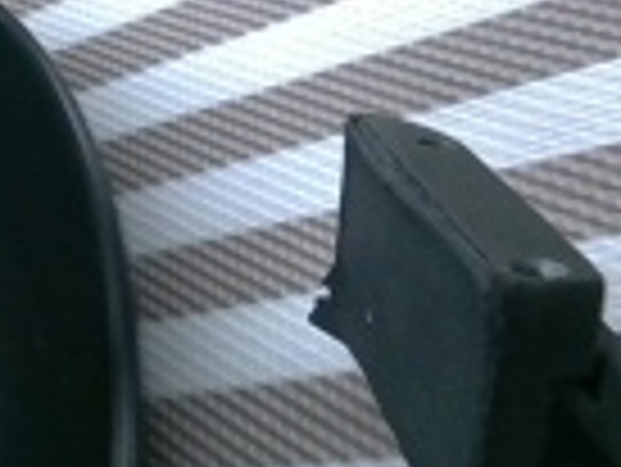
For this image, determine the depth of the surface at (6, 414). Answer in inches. 5.9
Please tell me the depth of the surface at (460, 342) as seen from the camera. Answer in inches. 3.2
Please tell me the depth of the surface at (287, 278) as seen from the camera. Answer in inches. 5.6
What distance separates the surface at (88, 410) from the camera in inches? 5.5
